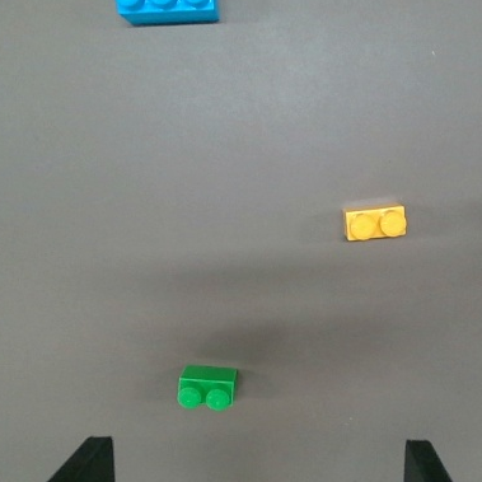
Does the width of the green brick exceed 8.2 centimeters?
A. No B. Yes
A

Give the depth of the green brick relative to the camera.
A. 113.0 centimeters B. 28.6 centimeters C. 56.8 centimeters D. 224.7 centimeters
C

